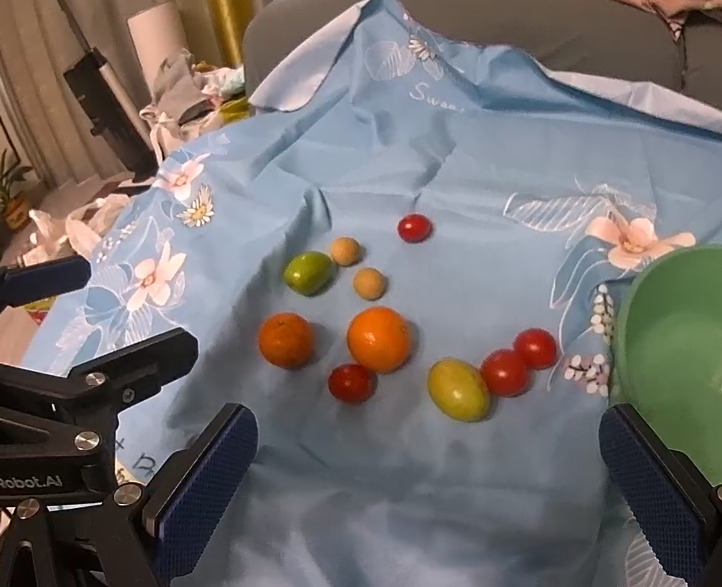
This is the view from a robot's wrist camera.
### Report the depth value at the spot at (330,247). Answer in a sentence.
The distance from the camera to the spot at (330,247) is 39.7 centimetres.

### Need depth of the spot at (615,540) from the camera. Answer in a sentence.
As far as I can tell, the spot at (615,540) is 17.1 centimetres from the camera.

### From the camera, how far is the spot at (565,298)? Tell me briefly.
The depth of the spot at (565,298) is 29.7 centimetres.

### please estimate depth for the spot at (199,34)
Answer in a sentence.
The z-distance from the camera to the spot at (199,34) is 108.8 centimetres.

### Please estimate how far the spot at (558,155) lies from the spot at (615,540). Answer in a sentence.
The distance separating the spot at (558,155) and the spot at (615,540) is roughly 41.7 centimetres.

